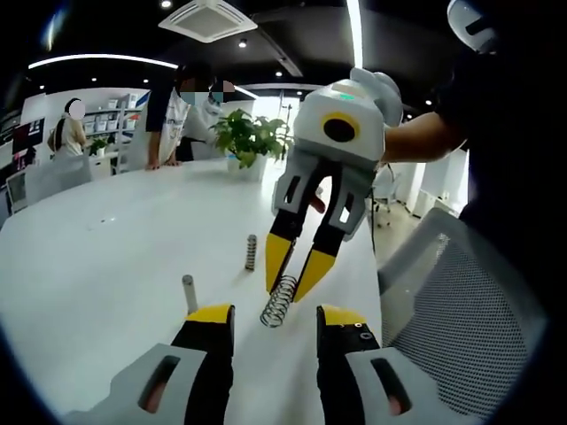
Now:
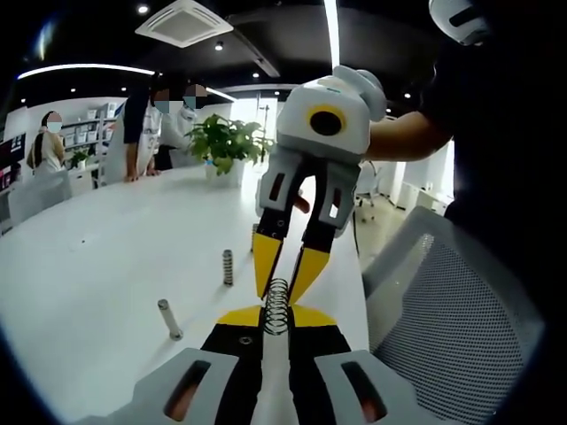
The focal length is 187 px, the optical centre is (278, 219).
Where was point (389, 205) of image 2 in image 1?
[405, 213]
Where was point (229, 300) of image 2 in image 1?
[248, 285]
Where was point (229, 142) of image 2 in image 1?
[252, 137]
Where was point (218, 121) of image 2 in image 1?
[242, 116]
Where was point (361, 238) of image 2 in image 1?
[376, 240]
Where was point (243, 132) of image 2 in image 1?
[267, 128]
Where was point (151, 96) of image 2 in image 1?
[176, 87]
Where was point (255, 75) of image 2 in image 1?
[278, 74]
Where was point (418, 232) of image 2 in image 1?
[433, 232]
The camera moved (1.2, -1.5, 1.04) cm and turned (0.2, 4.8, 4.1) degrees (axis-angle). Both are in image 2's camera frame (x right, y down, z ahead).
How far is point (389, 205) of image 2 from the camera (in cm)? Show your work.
Same point in image 1: (405, 213)
Lens distortion: too large to triangulate
Depth ≈ 410.0 cm
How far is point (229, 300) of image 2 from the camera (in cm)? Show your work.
Same point in image 1: (248, 285)
Lens distortion: too large to triangulate
Depth ≈ 23.1 cm
